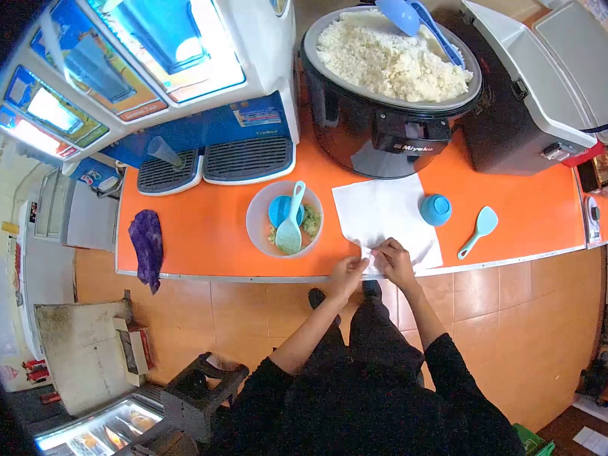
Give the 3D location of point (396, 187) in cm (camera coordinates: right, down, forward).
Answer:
(24.7, -11.0, 59.0)

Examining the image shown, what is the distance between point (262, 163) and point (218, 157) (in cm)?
12.9

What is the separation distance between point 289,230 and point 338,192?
0.172 m

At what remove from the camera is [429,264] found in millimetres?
552

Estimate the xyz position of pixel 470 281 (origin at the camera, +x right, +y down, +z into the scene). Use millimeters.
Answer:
(1115, 364, 1260)

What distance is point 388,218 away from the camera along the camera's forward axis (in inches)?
22.88

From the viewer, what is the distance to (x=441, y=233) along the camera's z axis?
0.802 meters

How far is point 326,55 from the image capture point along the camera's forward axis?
363 mm

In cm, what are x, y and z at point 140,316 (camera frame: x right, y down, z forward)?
(-147.5, 76.9, 159.2)

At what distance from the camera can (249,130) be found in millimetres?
563

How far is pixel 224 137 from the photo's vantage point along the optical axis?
576 mm

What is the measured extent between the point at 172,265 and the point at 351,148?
62.3 centimetres

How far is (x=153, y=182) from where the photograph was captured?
2.007ft

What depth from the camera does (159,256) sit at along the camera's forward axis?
25.94 inches

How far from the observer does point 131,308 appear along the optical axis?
5.280ft
